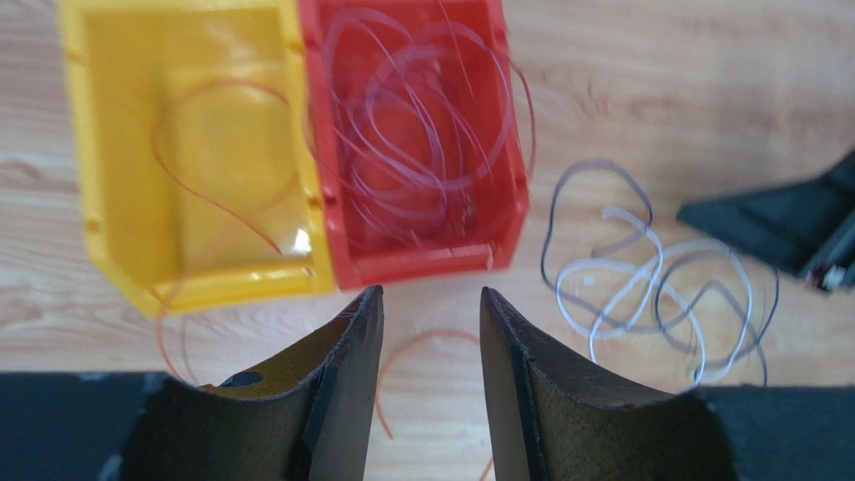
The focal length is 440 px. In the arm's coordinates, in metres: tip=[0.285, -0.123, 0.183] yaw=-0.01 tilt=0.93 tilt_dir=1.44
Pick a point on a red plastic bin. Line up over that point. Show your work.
Red plastic bin: pixel (470, 246)
Where the gripper would land: (397, 281)
Gap right in the image ≈ 0.047 m
Gap up in the image ≈ 0.024 m
Image right, in the arm's axes = (cos(yaw), sin(yaw)) = (cos(-0.01), sin(-0.01)) = (1.000, -0.010)
Image up, in the arm's axes = (-sin(yaw), cos(yaw)) = (0.010, 1.000)
Move = gap right × image right + gap up × image up = 0.047 × (1.000, -0.010) + 0.024 × (0.010, 1.000) = (0.047, 0.024) m
New position = tip + move = (0.285, -0.123) + (0.047, 0.024) = (0.332, -0.099) m
Distance to move = √(0.047² + 0.024²) = 0.053 m
Lined up before the move (within 0.02 m)? 0.053 ≥ 0.02, so no
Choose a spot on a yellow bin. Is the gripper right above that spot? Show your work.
Yellow bin: pixel (185, 71)
Where the gripper would land: (397, 281)
Gap right in the image ≈ -0.149 m
Gap up in the image ≈ 0.146 m
Image right, in the arm's axes = (cos(yaw), sin(yaw)) = (cos(-0.01), sin(-0.01)) = (1.000, -0.010)
Image up, in the arm's axes = (-sin(yaw), cos(yaw)) = (0.010, 1.000)
Move = gap right × image right + gap up × image up = -0.149 × (1.000, -0.010) + 0.146 × (0.010, 1.000) = (-0.148, 0.147) m
New position = tip + move = (0.285, -0.123) + (-0.148, 0.147) = (0.137, 0.024) m
Distance to move = √((-0.148)² + 0.147²) = 0.209 m
Lined up (within 0.02 m)? 0.209 ≥ 0.02, so no
